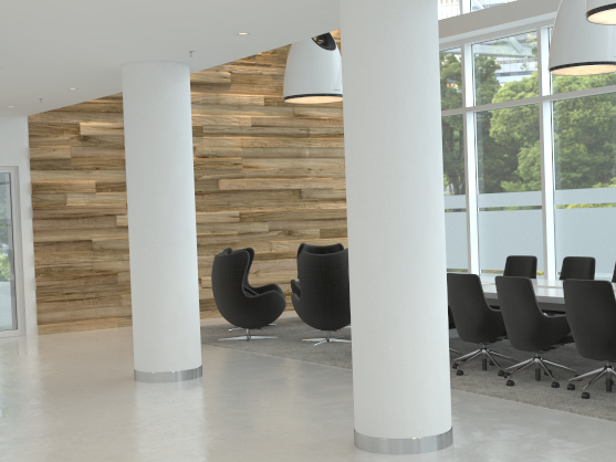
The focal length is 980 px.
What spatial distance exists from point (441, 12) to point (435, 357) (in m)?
10.9

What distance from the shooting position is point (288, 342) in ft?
39.6

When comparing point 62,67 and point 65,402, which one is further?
point 62,67

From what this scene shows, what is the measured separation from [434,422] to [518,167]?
9285 millimetres

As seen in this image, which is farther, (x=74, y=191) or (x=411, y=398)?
(x=74, y=191)

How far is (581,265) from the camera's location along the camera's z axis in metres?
11.2

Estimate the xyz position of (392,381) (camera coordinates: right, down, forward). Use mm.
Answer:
(545, 977, 6316)

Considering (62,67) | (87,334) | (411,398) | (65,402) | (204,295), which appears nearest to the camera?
(411,398)

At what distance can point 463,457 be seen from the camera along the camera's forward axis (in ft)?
20.3

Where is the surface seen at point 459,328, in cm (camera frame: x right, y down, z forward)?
(144, 93, 926)

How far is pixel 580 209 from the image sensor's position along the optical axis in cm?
1409

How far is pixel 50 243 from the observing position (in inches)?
559

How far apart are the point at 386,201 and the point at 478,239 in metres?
9.76

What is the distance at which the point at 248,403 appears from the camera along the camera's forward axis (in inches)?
325

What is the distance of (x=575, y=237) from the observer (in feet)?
46.5

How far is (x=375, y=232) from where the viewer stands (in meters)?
6.33

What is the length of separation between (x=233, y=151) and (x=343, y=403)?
26.7ft

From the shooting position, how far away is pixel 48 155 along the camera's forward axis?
14.1 metres

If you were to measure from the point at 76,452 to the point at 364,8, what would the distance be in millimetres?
3573

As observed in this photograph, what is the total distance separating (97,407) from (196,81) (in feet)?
25.8

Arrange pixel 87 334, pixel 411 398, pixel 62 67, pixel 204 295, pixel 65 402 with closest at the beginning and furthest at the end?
pixel 411 398 < pixel 65 402 < pixel 62 67 < pixel 87 334 < pixel 204 295

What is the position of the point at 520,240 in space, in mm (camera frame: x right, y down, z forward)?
(3293, 146, 15058)

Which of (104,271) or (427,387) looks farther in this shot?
(104,271)
